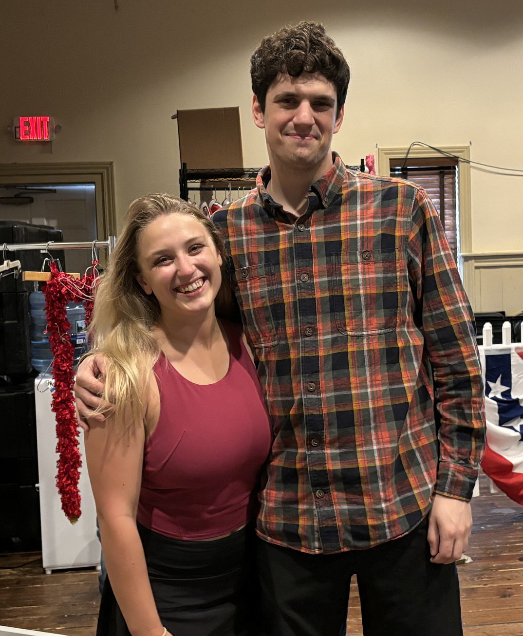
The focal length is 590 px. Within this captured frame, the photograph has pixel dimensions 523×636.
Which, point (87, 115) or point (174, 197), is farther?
point (87, 115)

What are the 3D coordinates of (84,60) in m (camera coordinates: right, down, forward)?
(-1.61, -2.34, 5.40)

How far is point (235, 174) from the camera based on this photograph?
438 cm

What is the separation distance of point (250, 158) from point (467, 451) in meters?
4.62

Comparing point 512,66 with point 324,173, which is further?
point 512,66

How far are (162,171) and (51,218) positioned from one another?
47.4 inches

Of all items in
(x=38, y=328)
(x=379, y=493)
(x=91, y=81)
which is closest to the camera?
(x=379, y=493)

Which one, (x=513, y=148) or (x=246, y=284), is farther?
(x=513, y=148)

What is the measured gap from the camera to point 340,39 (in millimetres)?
5543

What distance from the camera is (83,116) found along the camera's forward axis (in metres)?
5.41

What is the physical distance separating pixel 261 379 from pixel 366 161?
11.9 ft

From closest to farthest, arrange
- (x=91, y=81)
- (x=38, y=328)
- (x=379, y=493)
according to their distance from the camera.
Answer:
(x=379, y=493)
(x=38, y=328)
(x=91, y=81)

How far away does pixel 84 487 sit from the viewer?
113 inches

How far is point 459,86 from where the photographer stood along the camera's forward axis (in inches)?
221

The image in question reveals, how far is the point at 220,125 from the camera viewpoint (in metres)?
4.54

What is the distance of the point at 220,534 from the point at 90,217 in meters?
4.89

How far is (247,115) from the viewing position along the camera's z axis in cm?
548

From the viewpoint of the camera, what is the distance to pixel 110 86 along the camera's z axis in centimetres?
541

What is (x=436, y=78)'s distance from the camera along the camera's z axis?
5590 millimetres

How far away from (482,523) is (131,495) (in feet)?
8.52

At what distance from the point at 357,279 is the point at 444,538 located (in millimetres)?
561

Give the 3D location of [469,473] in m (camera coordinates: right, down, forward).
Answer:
(0.43, 0.32, 1.23)

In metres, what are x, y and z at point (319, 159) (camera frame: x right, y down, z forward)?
(0.12, -0.33, 1.24)
